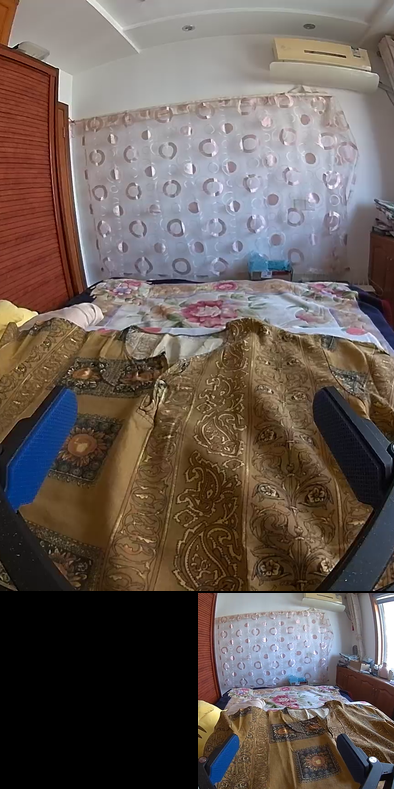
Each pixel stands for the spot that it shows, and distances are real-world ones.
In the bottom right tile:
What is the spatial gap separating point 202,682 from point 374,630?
252.1 centimetres

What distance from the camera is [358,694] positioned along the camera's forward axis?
5.480 ft

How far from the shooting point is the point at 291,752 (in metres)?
0.249

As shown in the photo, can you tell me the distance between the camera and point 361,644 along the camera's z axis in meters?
1.831

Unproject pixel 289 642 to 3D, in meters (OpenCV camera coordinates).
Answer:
(-0.098, -0.873, 1.981)

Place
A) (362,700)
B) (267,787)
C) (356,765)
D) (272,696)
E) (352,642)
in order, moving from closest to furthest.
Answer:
1. (356,765)
2. (267,787)
3. (272,696)
4. (362,700)
5. (352,642)

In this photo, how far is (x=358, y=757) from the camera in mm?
64

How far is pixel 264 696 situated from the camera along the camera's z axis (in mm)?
1231

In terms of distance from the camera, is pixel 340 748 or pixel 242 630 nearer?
pixel 340 748

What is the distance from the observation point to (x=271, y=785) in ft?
0.526

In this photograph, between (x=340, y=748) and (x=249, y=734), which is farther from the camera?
(x=249, y=734)

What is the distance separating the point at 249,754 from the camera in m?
0.232

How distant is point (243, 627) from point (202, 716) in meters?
1.893

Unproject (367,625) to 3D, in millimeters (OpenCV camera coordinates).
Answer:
(1333, -1224, 1597)

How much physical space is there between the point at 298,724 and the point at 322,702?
800 millimetres

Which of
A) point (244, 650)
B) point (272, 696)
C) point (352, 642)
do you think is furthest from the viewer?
point (352, 642)

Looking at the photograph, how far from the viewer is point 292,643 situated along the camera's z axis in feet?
6.523

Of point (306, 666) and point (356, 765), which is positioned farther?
point (306, 666)

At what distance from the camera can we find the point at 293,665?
6.971ft

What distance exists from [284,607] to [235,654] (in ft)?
4.131

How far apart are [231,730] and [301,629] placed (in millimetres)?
2092

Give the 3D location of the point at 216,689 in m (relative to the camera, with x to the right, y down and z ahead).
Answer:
(-0.888, -0.035, 1.089)

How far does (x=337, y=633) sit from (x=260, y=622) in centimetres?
149.5
